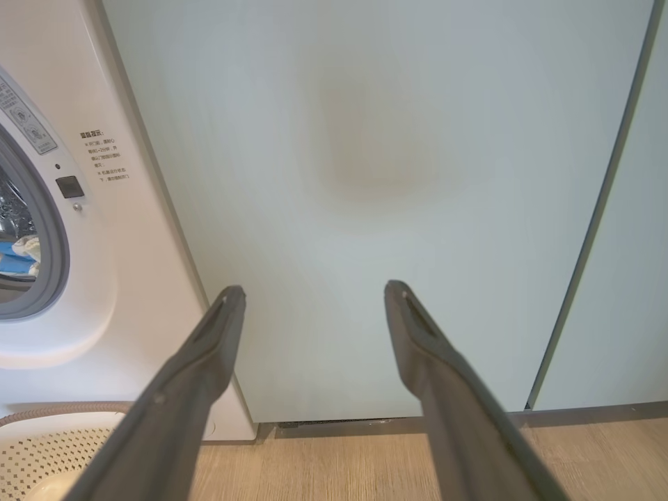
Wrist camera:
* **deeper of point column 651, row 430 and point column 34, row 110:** point column 651, row 430
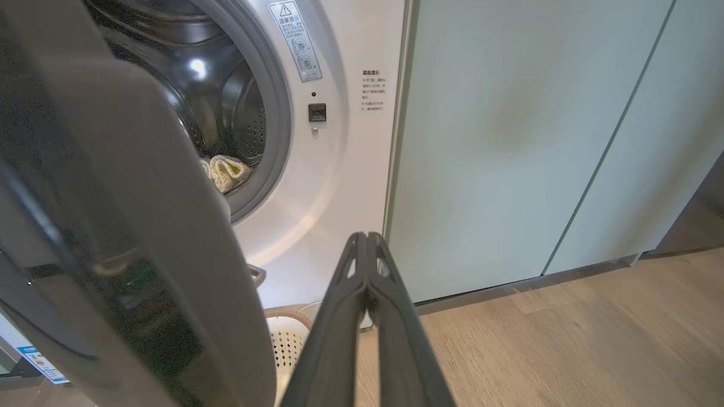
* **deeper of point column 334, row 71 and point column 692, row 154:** point column 692, row 154
